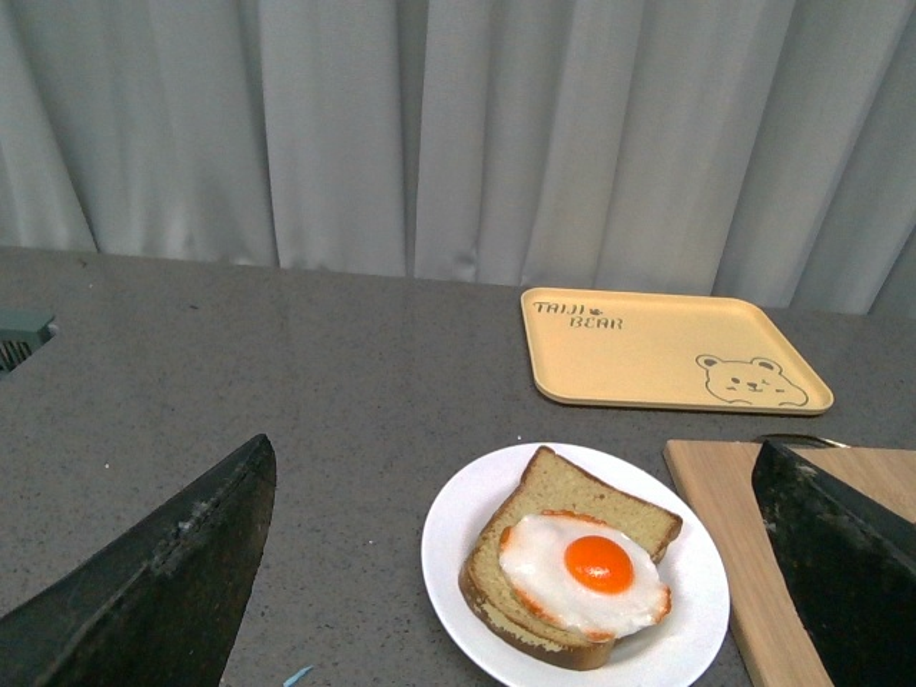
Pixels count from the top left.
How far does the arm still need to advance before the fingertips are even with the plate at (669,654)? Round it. 0.12 metres
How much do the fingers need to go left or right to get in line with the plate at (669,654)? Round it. 0.11 metres right
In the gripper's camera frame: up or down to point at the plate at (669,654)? down
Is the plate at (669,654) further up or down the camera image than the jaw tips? down
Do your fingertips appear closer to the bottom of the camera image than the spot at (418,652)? no
